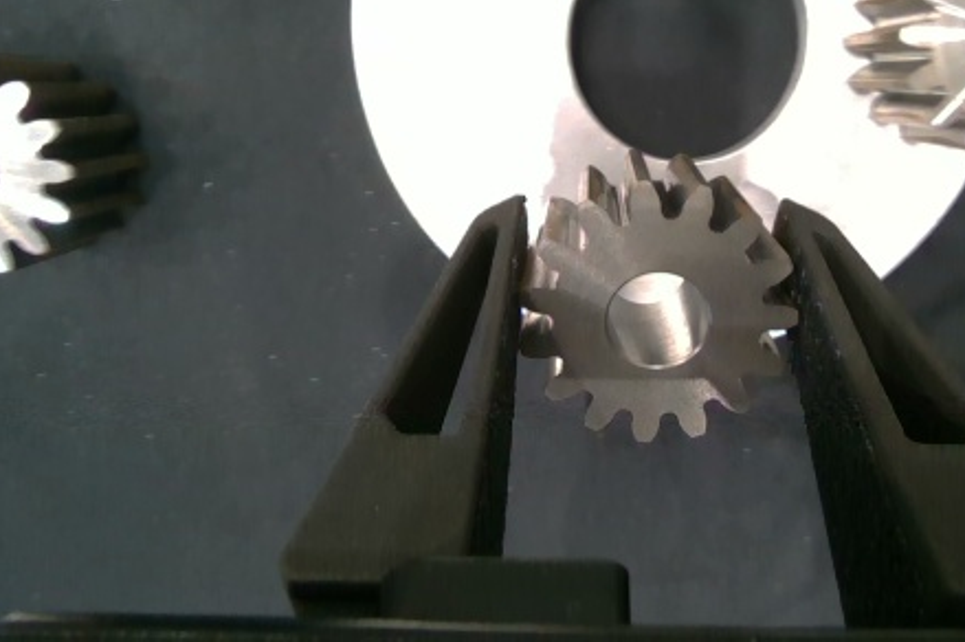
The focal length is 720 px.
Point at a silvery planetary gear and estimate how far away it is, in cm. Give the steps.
Position in the image: (14, 161)
Opposite edges: (14, 58), (14, 267)
Size in the image = 267 - 58 = 209 px
Physical size ≈ 4.0 cm
Depth = focal length · physical size / size in the image = 720 · 4.0 / 209 = 13.8 cm
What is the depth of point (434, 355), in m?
0.090
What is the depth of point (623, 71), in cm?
15.3
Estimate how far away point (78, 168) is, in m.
0.135
